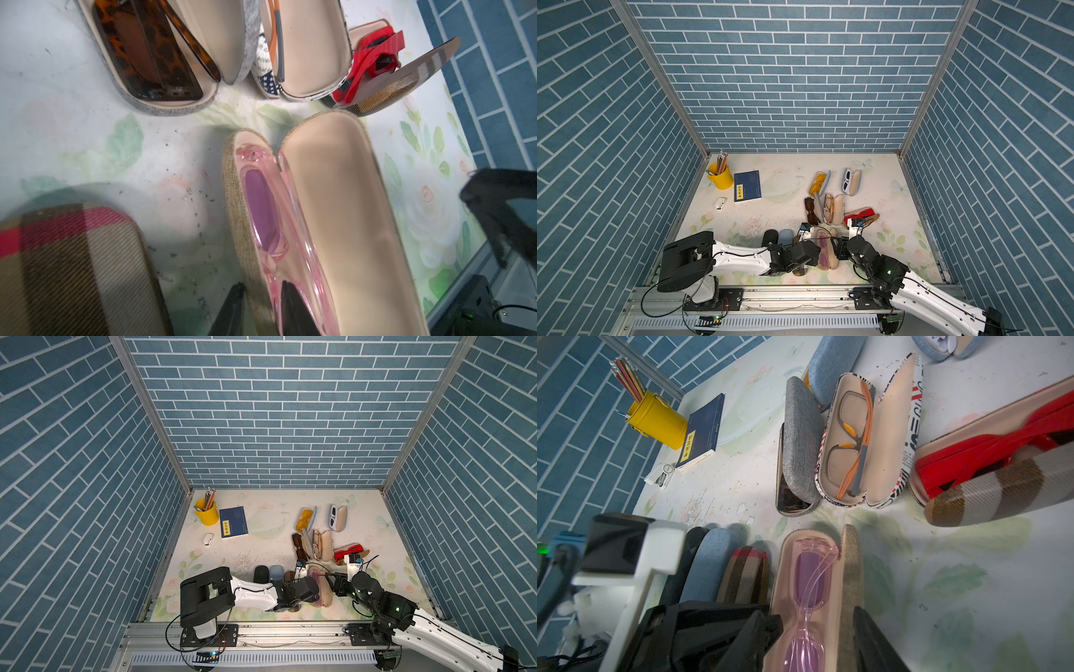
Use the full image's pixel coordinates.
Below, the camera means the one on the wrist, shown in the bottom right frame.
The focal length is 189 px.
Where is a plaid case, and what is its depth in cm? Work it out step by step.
Location: (746, 575)
Edge pixels: (723, 573), (768, 577)
Size in pixels = sqrt((768 - 723)^2 + (577 - 573)^2) = 45 px
True size ≈ 5.7 cm
Distance from the camera = focal length * true size / size in pixels = 189 * 5.7 / 45 = 23.9 cm
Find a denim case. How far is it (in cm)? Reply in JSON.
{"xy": [711, 562], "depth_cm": 25.6}
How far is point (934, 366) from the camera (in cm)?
22.8
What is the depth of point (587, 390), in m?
0.560
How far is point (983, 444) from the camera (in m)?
0.148
